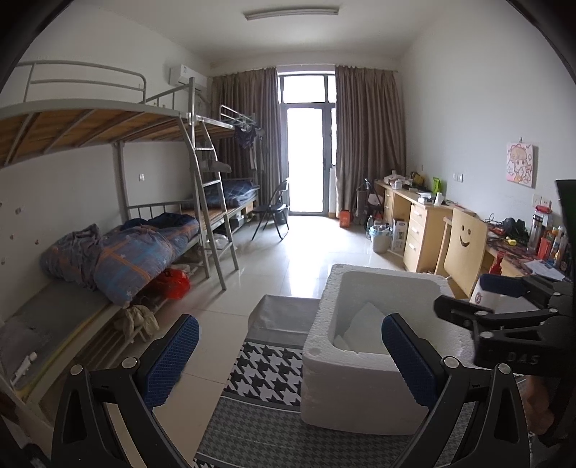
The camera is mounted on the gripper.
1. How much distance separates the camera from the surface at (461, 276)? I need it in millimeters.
1013 mm
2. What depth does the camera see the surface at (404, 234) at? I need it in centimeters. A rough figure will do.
232 cm
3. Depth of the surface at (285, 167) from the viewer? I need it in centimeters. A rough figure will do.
354 cm
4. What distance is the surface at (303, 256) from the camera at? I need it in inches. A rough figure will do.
96 in
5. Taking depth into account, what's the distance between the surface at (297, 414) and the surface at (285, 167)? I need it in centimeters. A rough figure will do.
368 cm
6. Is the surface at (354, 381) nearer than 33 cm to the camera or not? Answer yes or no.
Yes
